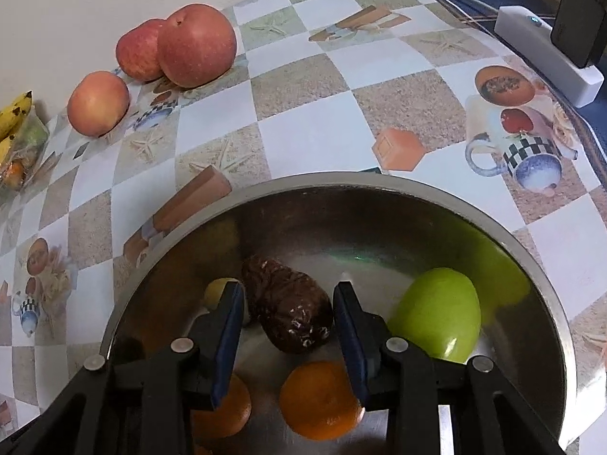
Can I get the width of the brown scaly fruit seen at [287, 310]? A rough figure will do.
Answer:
roughly 29 mm
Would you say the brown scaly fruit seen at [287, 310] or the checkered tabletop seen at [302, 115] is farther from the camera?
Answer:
the checkered tabletop
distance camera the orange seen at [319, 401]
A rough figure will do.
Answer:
roughly 94 mm
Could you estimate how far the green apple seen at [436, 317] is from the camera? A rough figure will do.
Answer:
roughly 91 mm
